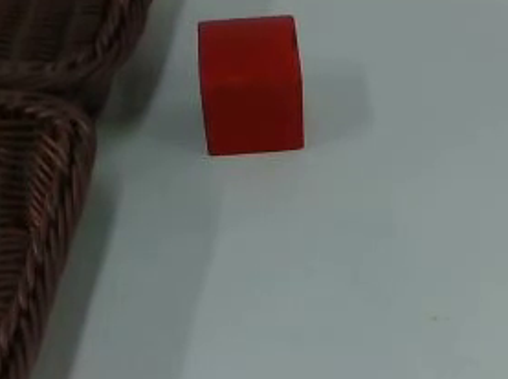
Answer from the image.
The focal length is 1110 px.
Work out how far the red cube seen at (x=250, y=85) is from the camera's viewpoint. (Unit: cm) It's roughly 54.0 cm from the lens.
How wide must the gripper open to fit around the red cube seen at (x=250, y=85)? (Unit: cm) I'd estimate 4.9 cm.
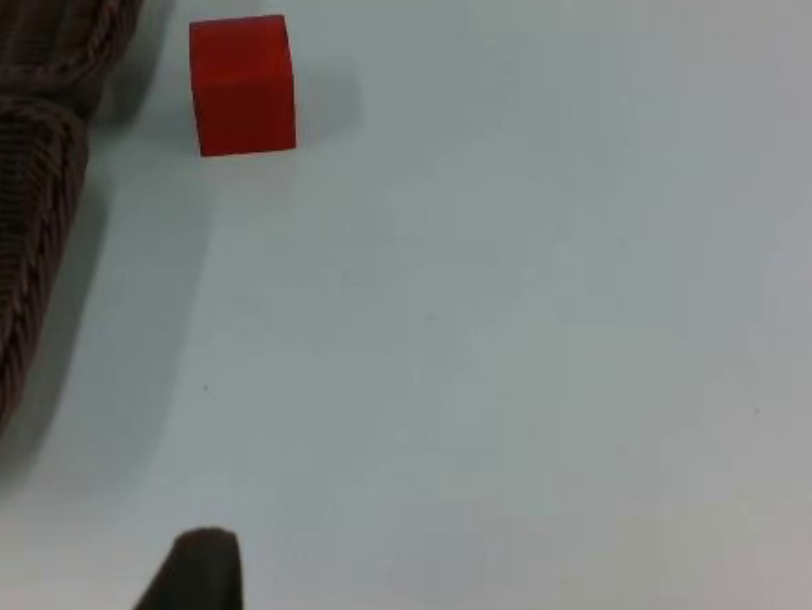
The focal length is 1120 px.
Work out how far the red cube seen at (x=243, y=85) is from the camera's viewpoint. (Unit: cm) It's roughly 54.0 cm from the lens.
